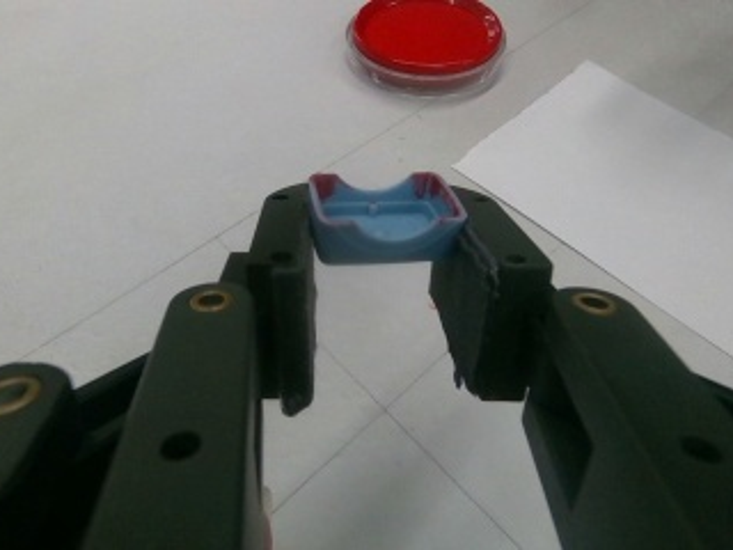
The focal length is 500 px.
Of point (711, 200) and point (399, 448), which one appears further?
point (711, 200)

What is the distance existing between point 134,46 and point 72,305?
166 millimetres

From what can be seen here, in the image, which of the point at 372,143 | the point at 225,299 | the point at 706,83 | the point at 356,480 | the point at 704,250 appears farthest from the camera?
the point at 706,83

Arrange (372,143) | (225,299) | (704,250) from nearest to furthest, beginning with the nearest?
1. (225,299)
2. (704,250)
3. (372,143)

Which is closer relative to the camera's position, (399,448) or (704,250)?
(399,448)

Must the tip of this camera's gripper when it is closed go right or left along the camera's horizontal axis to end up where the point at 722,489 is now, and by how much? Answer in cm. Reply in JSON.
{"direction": "right", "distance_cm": 3.4}

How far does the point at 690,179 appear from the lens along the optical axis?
0.699 feet

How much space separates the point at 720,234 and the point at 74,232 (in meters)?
0.250

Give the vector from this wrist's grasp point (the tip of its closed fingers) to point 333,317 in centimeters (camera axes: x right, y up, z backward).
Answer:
(-1.1, -1.9, -6.3)

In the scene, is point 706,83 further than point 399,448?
Yes

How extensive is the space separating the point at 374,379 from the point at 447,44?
0.576 feet

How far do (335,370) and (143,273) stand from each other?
8.0 centimetres

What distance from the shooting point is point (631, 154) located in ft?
0.724

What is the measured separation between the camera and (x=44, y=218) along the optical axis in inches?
7.55

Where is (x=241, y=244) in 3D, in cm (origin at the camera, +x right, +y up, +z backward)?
(-4.8, 1.2, -18.7)

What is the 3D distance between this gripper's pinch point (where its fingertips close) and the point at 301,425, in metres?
0.067

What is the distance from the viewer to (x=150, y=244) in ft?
0.612

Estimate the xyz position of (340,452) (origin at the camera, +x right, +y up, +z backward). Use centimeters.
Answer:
(-0.8, -5.2, -14.4)

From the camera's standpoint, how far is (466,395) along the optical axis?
156 mm

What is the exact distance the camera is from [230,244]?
0.614 ft

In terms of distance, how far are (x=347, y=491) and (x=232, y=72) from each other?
0.209 m

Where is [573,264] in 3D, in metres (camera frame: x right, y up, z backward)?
(0.076, 0.004, -0.186)

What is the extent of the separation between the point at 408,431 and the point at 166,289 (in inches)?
3.84

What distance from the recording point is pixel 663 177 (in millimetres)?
213

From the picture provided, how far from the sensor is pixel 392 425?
0.150m

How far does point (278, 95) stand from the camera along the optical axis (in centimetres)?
24.1

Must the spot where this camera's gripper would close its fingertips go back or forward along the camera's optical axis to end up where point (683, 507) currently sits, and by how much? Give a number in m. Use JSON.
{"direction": "back", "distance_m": 0.062}
